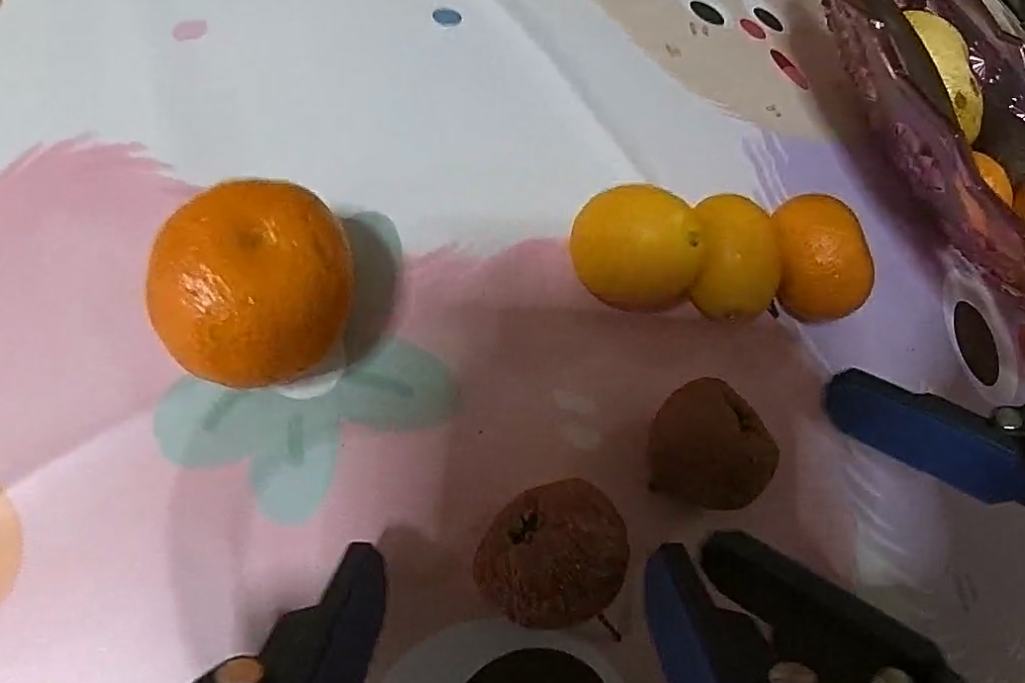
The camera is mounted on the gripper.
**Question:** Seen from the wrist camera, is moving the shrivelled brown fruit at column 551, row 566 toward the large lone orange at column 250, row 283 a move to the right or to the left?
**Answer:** Left.

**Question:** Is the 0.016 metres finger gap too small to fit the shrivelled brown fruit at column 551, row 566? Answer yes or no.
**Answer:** Yes.

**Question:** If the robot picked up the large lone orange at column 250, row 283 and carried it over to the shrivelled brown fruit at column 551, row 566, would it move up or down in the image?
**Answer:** Down.

